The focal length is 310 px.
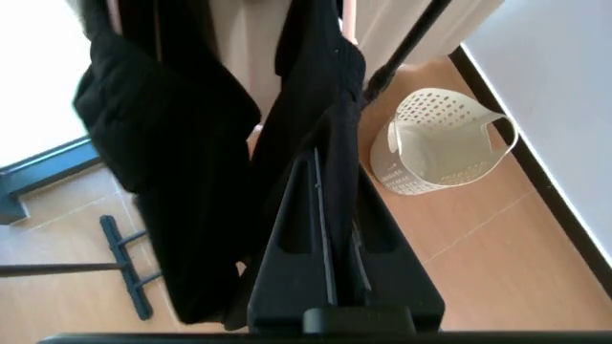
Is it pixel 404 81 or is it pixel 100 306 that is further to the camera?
pixel 404 81

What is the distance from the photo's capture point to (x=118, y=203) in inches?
47.85

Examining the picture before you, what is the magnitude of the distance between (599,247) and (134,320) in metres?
1.946

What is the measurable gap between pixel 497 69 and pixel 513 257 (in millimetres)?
887

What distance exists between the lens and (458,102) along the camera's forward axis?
1200 mm

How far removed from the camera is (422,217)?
4.580 ft

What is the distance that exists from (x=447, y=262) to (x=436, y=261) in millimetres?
50

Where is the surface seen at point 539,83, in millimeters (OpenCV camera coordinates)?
(1015, -383, 1306)

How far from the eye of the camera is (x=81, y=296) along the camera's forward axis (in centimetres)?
109.8

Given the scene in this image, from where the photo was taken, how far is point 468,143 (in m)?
1.241

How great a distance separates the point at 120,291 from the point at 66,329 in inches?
7.77

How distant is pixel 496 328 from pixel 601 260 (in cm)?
58.9

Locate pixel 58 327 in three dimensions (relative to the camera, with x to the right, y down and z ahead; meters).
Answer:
(-0.853, 0.541, 1.063)

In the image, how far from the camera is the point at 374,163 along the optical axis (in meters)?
1.343

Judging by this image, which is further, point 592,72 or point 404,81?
point 404,81

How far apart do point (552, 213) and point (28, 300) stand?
88.18 inches

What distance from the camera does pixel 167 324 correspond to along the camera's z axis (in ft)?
3.640

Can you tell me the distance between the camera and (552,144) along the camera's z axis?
136.6 centimetres

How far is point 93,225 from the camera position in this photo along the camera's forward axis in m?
1.177

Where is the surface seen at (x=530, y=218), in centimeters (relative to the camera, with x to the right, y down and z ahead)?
(109.5, 22.0, 146.9)
